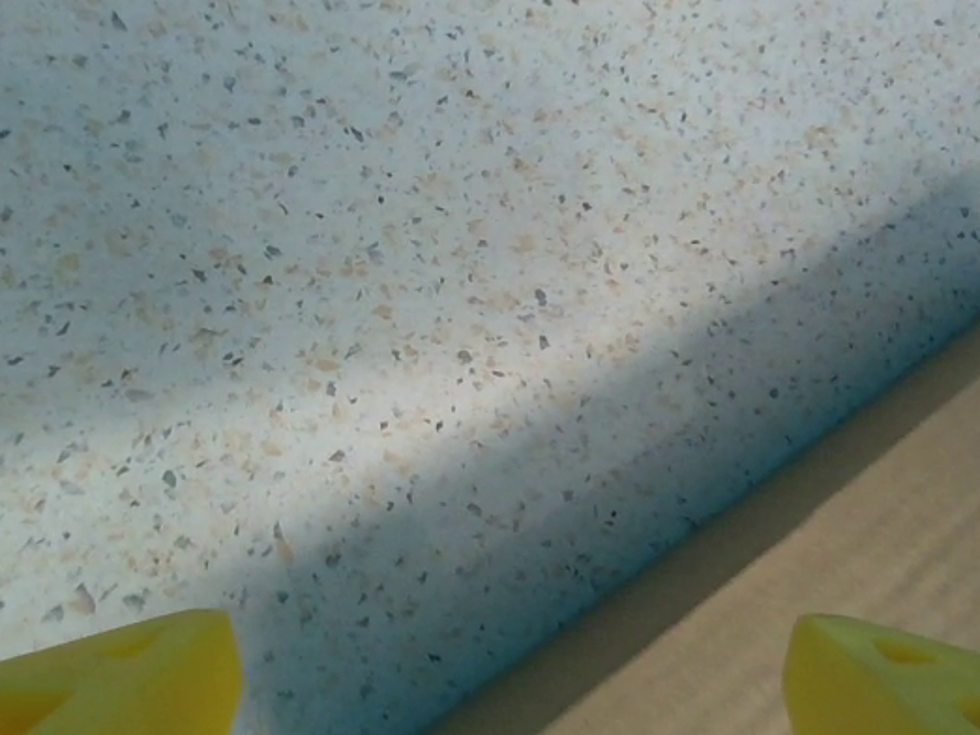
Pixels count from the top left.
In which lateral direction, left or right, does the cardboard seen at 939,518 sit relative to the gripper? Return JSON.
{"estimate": "right"}

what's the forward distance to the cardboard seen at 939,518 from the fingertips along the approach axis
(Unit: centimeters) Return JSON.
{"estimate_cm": 6.6}

